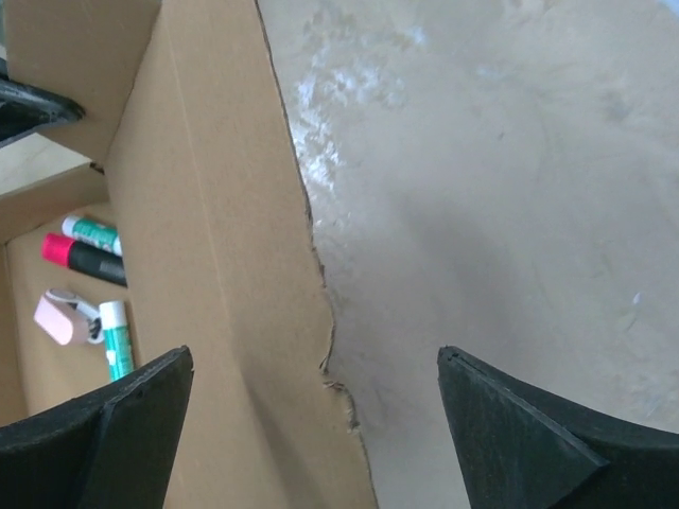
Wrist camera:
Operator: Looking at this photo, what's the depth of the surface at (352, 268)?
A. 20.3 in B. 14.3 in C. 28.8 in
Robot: B.
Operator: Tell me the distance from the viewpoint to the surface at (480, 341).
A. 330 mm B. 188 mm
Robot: A.
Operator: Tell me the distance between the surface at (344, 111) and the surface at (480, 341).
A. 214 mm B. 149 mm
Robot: A.
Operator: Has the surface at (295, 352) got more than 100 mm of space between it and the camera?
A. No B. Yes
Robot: B.
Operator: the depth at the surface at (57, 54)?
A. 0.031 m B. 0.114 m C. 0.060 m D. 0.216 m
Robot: D.
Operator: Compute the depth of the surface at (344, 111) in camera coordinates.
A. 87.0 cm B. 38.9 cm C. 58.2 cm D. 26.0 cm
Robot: B.
